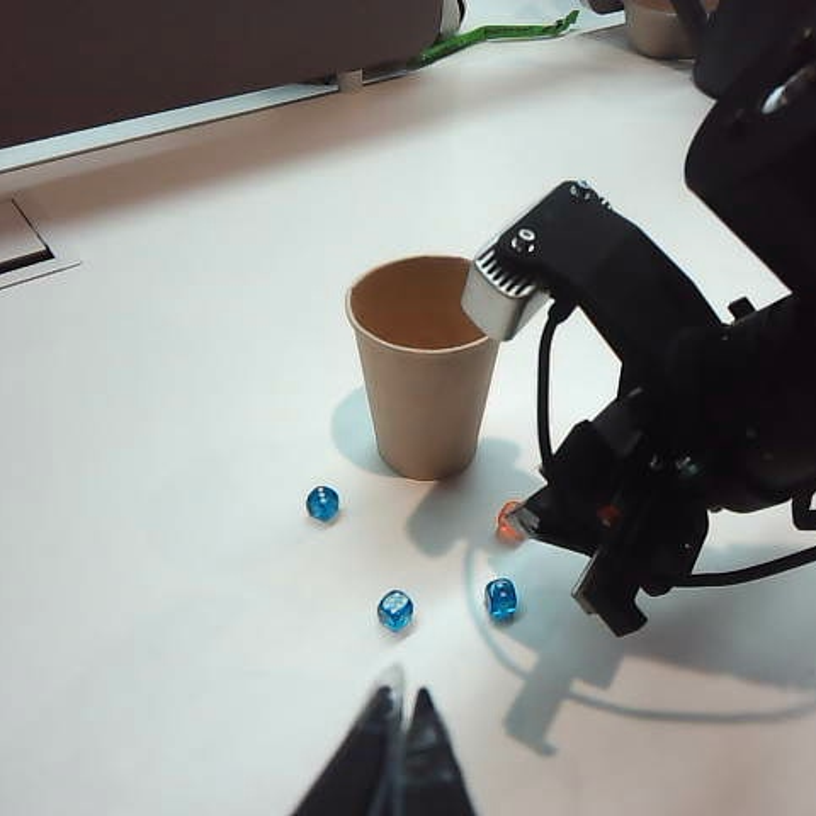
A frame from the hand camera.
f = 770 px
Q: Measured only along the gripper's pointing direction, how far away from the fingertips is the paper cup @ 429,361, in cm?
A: 22.6
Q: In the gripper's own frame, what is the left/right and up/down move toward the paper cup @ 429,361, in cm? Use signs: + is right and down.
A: (-1.2, 5.8)
